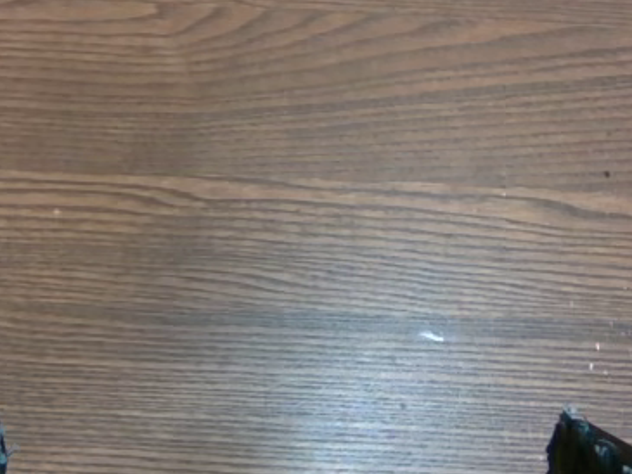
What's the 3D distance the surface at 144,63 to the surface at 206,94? 4.3 cm
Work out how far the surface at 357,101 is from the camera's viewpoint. 32.2 cm
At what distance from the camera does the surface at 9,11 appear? 33.1 cm
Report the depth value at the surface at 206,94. 31.5 cm
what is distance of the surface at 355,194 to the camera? 29.6 cm
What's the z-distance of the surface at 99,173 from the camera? 28.9 cm
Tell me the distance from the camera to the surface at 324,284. 27.4 cm
